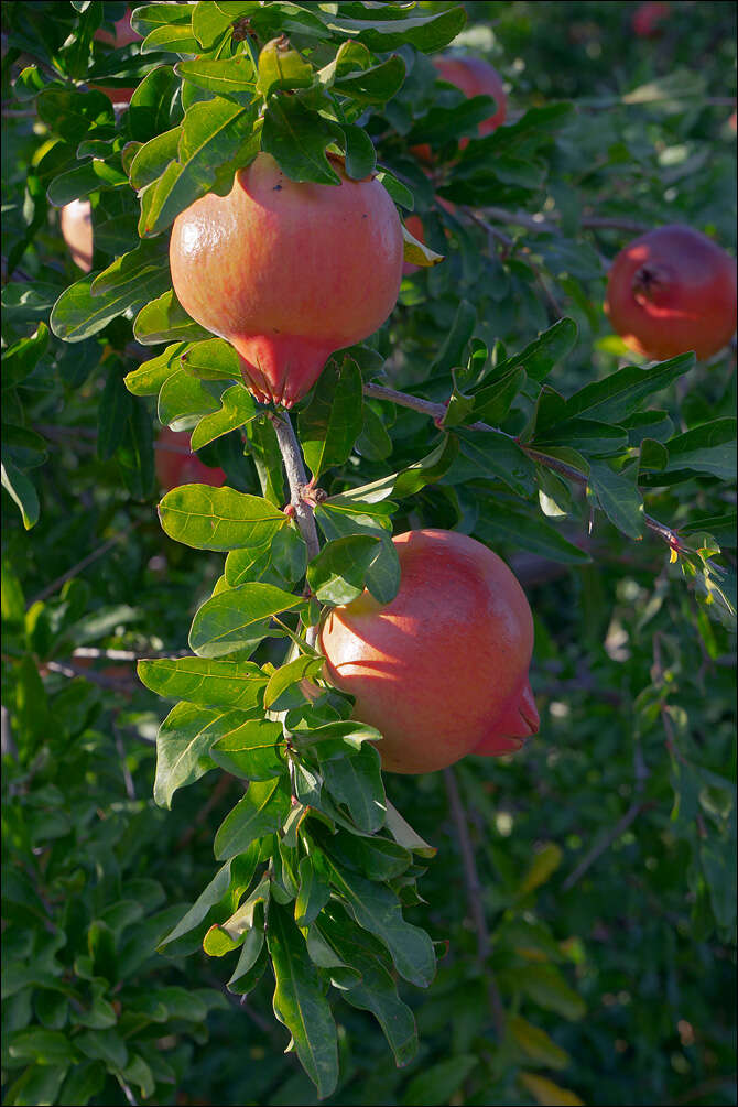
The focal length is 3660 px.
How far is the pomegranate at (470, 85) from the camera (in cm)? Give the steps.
Opposite edges: (487, 62), (419, 159)
Physical size ≈ 6.0 cm
Size in pixels = √((487 − 419)² + (159 − 62)²) = 118 px
Depth = focal length × physical size ÷ size in pixels = 3660 × 6.0 ÷ 118 = 186.1 cm
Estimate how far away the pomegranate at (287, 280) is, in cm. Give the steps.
Opposite edges: (206, 330), (383, 186)
Physical size ≈ 7.8 cm
Size in pixels = √((383 − 206)² + (330 − 186)²) = 228 px
Depth = focal length × physical size ÷ size in pixels = 3660 × 7.8 ÷ 228 = 125.2 cm
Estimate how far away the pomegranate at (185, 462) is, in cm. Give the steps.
Opposite edges: (155, 473), (224, 473)
Physical size ≈ 3.6 cm
Size in pixels = 224 − 155 = 69 px
Depth = focal length × physical size ÷ size in pixels = 3660 × 3.6 ÷ 69 = 191.0 cm
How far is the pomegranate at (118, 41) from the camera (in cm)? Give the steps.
Opposite edges: (120, 19), (125, 104)
Physical size ≈ 3.6 cm
Size in pixels = √((125 − 120)² + (104 − 19)²) = 85 px
Depth = focal length × physical size ÷ size in pixels = 3660 × 3.6 ÷ 85 = 155.0 cm
